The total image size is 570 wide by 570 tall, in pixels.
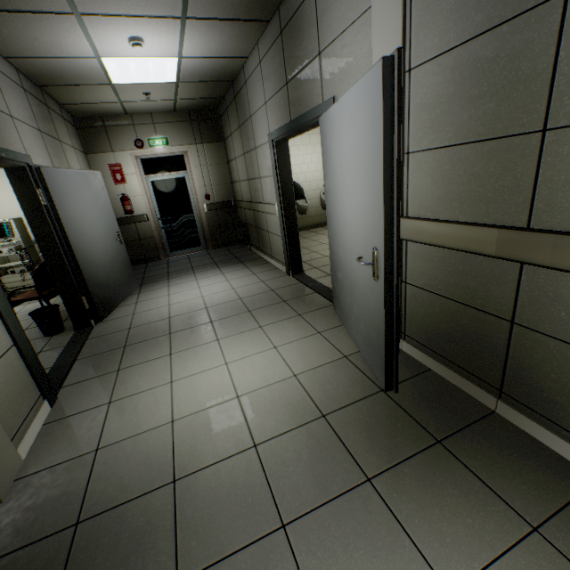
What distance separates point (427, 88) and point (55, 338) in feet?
15.6

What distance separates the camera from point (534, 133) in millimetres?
1312

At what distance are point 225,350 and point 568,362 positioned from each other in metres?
2.54

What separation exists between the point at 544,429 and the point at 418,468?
2.41 ft

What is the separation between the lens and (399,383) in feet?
7.15

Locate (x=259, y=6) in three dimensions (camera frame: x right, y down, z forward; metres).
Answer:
(-0.27, -2.96, 3.03)

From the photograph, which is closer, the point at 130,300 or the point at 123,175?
the point at 130,300

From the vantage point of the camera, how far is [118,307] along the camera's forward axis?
4.51 meters

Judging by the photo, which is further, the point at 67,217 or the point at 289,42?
the point at 67,217

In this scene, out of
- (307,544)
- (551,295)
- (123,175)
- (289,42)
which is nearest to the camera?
(307,544)

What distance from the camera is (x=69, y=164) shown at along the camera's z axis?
4.80m

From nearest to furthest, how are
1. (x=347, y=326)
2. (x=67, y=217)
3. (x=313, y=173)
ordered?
(x=347, y=326), (x=67, y=217), (x=313, y=173)

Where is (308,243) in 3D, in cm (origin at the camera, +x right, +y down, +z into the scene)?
(57, -101, 693)

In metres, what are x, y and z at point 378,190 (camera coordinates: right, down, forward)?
(0.54, -0.55, 1.64)

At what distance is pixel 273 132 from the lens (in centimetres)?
398

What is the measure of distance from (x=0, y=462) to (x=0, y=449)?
0.08 m

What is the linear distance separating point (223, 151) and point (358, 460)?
734 centimetres

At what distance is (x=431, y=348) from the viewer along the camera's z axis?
2.25 metres

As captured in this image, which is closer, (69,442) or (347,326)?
(69,442)

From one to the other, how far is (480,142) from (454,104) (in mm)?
279

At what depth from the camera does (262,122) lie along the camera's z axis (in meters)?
4.39

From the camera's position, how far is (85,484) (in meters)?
1.73

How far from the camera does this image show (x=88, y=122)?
239 inches
